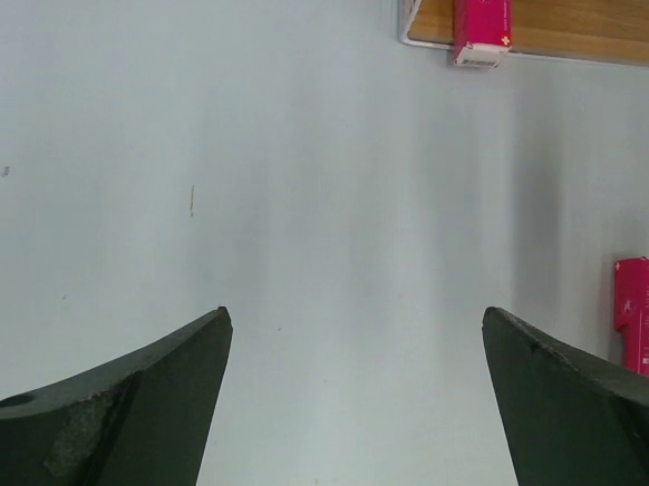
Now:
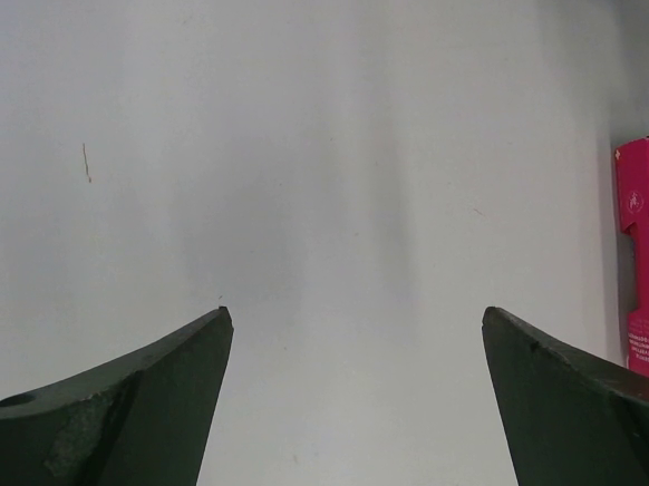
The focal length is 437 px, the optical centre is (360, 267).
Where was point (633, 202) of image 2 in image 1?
[627, 307]
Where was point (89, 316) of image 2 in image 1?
[167, 325]
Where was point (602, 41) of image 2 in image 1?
[615, 176]
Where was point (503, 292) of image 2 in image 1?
hidden
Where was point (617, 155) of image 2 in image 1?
[617, 266]
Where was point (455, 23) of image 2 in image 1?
[503, 142]
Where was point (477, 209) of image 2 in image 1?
[501, 291]
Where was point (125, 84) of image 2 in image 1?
[237, 143]
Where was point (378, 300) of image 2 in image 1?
[409, 353]
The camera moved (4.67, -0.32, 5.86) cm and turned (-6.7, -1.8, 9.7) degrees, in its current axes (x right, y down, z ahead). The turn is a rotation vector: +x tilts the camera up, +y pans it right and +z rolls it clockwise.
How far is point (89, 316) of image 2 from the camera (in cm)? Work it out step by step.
In image 1: (167, 325)
Lens distortion: small
Without the rotation = (167, 325) rotated by (6.7, 1.8, -9.7) degrees = (193, 303)
Disparity in x = 193 - 89 = 104 px
Pixels from centre = 193 - 360 = -167 px
Depth = (focal length * move right - pixels from centre * move ahead) / disparity = (437 * 4.67 - (-167) * 5.86) / 104 = (2040.79 - (-978.62)) / 104 = 3019.41 / 104 = 29.0 cm
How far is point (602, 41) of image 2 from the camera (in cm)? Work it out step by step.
In image 1: (615, 176)
Lens distortion: small
Without the rotation = (615, 176) rotated by (6.7, 1.8, -9.7) degrees = (619, 73)
Disparity in y = 73 - 41 = 32 px
Pixels from centre = 73 - 267 = -194 px
Depth = (focal length * move down - pixels from centre * move ahead) / disparity = (437 * (-0.32) - (-194) * 5.86) / 32 = (-139.84 - (-1136.84)) / 32 = 997 / 32 = 31.2 cm
